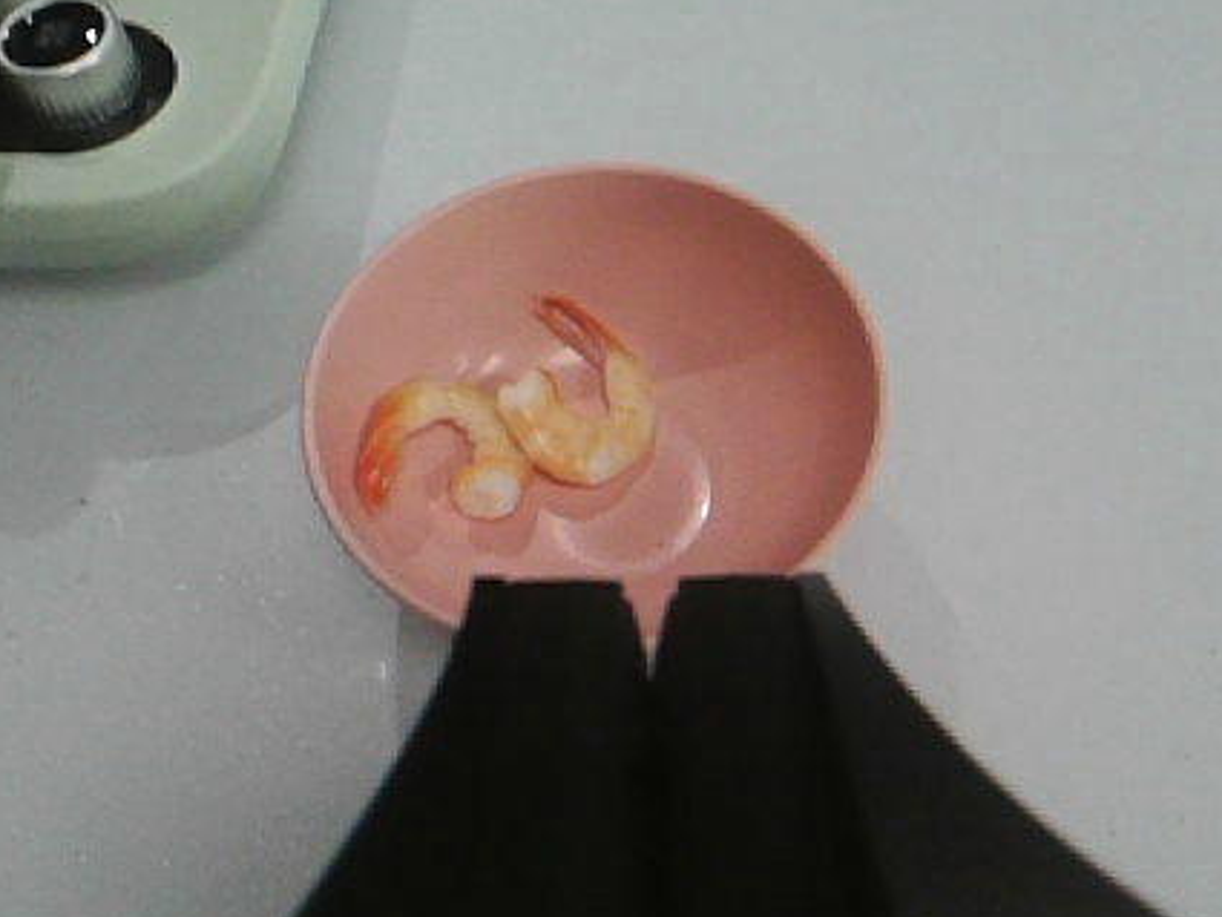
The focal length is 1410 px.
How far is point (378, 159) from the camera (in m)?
0.448
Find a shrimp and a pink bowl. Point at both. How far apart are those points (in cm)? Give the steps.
Shrimp: at (579, 449), depth ≈ 36.5 cm
Pink bowl: at (751, 329), depth ≈ 37.0 cm
Difference across the image ≈ 5.5 cm
Depth difference = 37.0 − 36.5 = 0.5 cm
Distance = √(difference across the image² + depth difference²) = √(5.5² + 0.5²) = 5.5 cm
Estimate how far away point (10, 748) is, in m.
0.341
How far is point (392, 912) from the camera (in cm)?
7.5
